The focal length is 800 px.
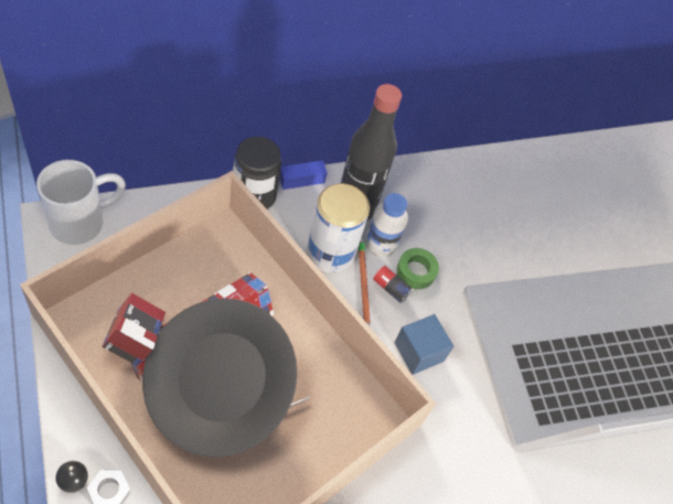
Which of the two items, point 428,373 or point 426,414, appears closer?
point 426,414

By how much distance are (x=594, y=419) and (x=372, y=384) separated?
0.934 feet

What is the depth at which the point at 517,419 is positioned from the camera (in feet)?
3.251

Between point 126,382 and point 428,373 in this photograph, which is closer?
point 126,382

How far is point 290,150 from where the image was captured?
1574mm

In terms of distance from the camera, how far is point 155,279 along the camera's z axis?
3.372 feet

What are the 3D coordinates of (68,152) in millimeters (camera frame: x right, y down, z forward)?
(-473, -176, 1407)

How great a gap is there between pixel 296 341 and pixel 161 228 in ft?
0.740

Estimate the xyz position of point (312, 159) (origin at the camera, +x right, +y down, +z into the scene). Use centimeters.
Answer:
(-4.8, -18.8, 161.9)

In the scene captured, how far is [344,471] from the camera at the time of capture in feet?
2.820

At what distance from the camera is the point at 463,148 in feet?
4.034

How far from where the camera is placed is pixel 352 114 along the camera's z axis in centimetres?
152.8

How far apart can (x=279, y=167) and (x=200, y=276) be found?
0.178m

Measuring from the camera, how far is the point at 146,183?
60.67 inches

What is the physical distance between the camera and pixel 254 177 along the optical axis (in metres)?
1.039

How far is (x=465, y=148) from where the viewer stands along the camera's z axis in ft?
4.035

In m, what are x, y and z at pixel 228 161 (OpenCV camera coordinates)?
(-0.210, -0.176, 1.551)

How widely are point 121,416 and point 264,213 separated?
30.3cm

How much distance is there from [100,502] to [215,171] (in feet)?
2.720

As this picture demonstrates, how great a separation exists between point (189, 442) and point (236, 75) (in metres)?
0.702
